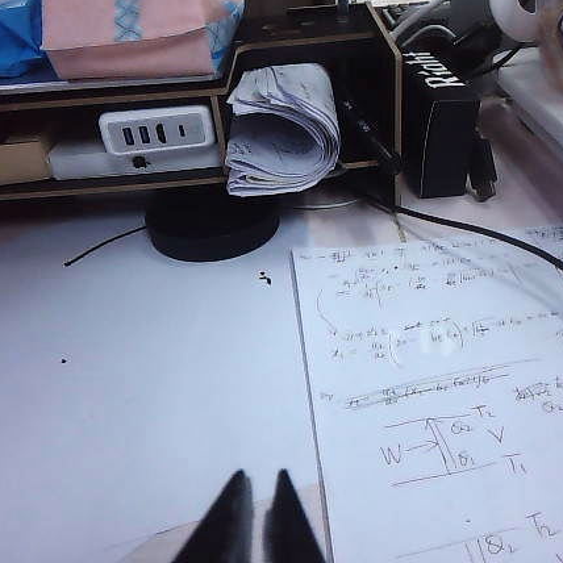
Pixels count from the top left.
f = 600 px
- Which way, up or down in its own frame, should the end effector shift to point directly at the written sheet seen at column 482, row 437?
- down
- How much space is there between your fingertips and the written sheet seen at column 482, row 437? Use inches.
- 8.2 in
